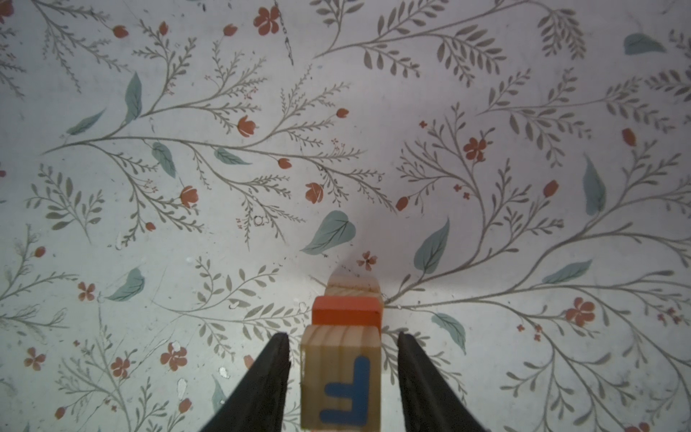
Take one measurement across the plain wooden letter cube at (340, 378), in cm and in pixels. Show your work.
Physical span ~ 2.8 cm
Opposite edges: (301, 378), (380, 378)
Span in the image = 380 - 301 = 79 px
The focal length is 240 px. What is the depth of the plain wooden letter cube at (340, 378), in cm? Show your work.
Depth = focal length * physical span / span in the image = 240 * 2.8 / 79 = 8.5 cm
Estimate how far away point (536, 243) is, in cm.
14.0
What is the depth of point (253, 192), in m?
0.15
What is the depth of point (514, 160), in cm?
14.0
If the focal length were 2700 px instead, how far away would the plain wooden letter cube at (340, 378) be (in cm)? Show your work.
Depth = focal length * physical span / span in the image = 2700 * 2.8 / 79 = 95.7 cm
